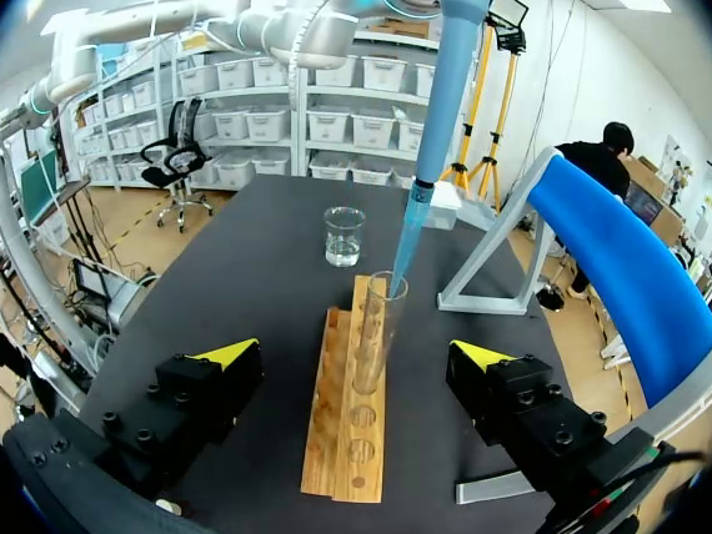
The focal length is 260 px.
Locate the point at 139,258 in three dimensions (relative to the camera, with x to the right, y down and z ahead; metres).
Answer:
(-1.556, -0.030, 1.422)

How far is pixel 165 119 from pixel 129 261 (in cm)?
136.1

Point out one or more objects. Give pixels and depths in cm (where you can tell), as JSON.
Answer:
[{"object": "pipette", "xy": [452, 72], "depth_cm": 6.4}, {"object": "tube", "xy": [379, 323]}]

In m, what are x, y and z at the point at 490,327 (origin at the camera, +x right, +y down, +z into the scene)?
(0.208, 0.097, 0.365)

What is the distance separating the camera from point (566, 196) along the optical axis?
190 millimetres

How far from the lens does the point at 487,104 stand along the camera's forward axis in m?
1.705

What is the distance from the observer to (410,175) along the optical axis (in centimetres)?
206.2

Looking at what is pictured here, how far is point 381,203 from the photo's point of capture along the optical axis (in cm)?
62.8

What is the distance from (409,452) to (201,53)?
2958 mm

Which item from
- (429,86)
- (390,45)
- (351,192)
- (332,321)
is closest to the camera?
(332,321)

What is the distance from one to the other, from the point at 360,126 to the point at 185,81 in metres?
1.509

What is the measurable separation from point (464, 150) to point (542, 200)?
1563mm

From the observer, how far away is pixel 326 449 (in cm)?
21.8

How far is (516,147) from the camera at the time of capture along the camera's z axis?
1.926 metres

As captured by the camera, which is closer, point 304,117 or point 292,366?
point 292,366

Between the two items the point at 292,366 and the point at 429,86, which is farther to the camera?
the point at 429,86

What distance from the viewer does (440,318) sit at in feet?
1.237

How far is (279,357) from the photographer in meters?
0.310
